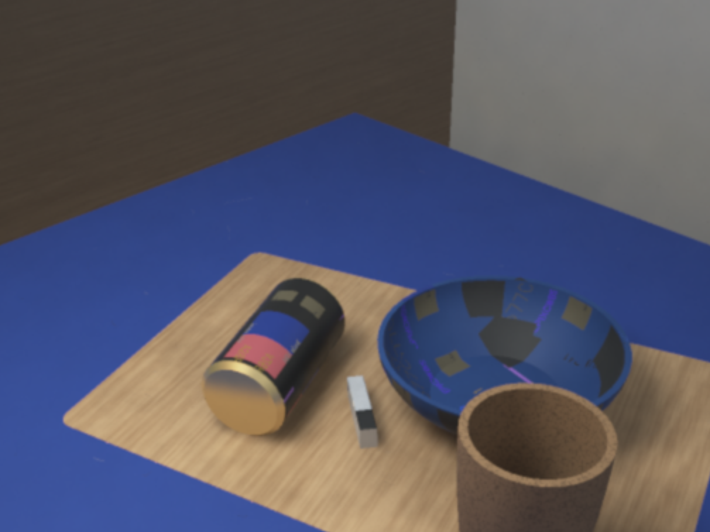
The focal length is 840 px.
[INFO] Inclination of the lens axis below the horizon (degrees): 31
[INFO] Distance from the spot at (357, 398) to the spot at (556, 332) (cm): 16.5
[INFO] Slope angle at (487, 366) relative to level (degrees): 0
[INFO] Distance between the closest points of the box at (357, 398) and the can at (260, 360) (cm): 2.2
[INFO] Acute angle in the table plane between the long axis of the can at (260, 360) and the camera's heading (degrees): 22
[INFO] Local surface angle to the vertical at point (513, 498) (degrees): 1
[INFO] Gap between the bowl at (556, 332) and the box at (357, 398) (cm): 2.1
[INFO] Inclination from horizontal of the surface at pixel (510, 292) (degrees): 71
